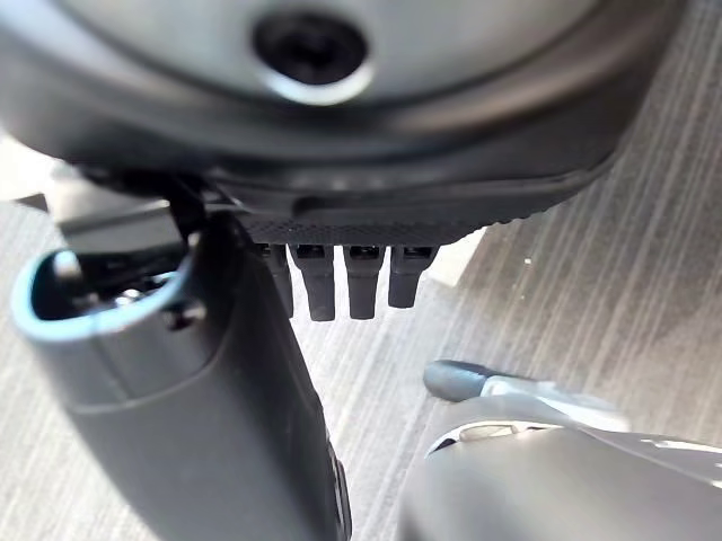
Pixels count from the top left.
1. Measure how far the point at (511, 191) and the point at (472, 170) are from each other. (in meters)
0.010 m
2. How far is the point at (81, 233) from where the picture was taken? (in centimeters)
5.2 cm
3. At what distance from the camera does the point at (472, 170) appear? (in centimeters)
5.6 cm
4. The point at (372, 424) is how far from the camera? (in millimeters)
619 mm
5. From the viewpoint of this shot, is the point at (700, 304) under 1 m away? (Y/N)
Y
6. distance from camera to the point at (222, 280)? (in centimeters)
5.7 cm
